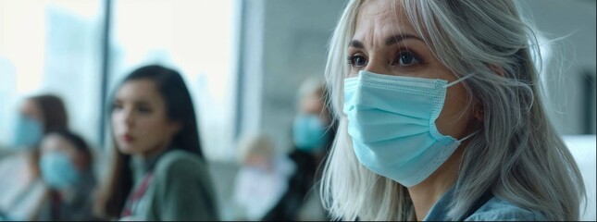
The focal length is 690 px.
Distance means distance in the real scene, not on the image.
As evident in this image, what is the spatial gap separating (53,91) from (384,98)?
3.03m

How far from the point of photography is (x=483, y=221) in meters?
0.97

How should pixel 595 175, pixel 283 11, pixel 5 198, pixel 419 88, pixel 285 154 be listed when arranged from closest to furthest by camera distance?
pixel 419 88 < pixel 595 175 < pixel 5 198 < pixel 285 154 < pixel 283 11

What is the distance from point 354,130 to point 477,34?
250 mm

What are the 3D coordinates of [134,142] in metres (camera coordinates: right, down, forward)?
(-0.48, 0.09, 2.02)

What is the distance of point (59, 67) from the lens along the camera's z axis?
14.1 ft

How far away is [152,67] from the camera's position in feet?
6.81

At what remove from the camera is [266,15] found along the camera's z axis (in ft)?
15.9

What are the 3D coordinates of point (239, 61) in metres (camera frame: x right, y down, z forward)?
(-0.42, -0.35, 4.96)

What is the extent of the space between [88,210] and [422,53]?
174 centimetres

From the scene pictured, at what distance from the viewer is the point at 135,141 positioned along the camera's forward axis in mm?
2016

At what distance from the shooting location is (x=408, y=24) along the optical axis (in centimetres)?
113

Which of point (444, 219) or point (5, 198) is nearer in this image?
point (444, 219)

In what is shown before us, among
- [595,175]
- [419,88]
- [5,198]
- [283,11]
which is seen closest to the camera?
[419,88]

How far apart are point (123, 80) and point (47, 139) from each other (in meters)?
1.06

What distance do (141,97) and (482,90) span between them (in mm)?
1153

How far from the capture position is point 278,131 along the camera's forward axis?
4.91 m

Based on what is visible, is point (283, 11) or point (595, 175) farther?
point (283, 11)

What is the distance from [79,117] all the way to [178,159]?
7.51ft

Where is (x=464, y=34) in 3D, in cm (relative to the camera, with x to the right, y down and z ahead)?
(26, -12, 110)

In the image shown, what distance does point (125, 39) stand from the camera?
4.34 meters

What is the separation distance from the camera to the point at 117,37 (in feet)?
14.2
